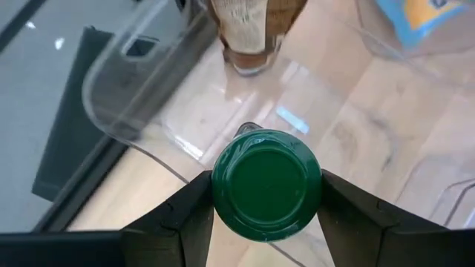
**Question:** Which of the round green lid or the brown labelled jar could a straight wire from the camera reach using the shorter length?
**Answer:** The round green lid.

**Question:** With +z pointing forward from the camera, does the round green lid have the greater z coordinate compared with the brown labelled jar?
**Answer:** No.

